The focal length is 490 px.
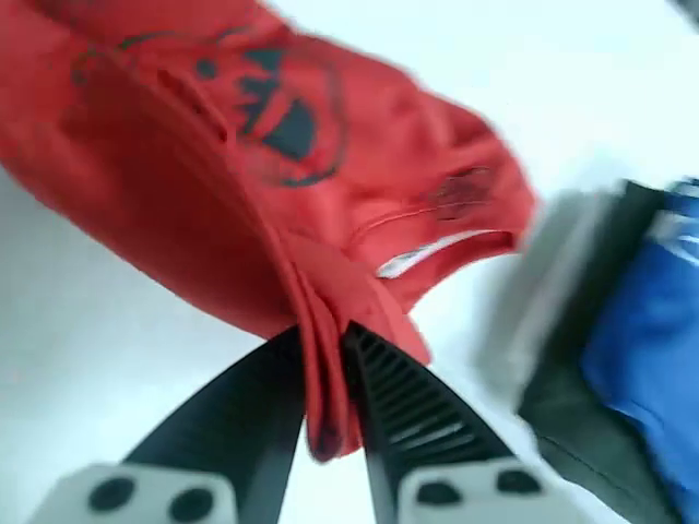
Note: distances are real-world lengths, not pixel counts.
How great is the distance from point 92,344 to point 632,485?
0.822 feet

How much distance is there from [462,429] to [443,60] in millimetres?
246

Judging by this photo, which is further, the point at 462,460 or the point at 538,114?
the point at 538,114

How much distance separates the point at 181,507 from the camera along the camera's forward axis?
69mm

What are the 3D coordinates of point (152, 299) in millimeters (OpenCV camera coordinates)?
(-97, 17, 230)

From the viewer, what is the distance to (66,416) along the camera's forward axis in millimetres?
214

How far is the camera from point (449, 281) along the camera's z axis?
0.270 m

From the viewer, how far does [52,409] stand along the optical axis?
0.700 ft

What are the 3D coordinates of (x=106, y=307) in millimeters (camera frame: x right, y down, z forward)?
(-115, 20, 224)

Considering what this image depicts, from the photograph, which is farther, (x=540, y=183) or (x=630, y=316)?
(x=540, y=183)

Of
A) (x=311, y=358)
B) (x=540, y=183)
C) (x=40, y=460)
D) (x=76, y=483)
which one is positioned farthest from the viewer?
(x=540, y=183)

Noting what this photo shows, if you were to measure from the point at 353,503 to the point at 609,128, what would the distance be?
268 millimetres

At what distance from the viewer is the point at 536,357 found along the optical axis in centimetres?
24.4

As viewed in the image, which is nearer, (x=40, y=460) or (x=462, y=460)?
(x=462, y=460)

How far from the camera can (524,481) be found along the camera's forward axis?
0.247 ft

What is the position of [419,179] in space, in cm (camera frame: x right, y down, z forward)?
(2.8, -3.9, 23.2)

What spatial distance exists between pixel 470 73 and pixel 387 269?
0.458 feet

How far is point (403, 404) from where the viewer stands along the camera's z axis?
100mm

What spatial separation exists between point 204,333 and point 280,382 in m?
0.139

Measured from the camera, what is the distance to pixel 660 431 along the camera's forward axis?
191 mm

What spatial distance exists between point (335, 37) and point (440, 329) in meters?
0.168

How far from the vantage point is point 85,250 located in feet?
0.738

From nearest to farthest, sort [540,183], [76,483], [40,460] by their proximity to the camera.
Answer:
[76,483] → [40,460] → [540,183]
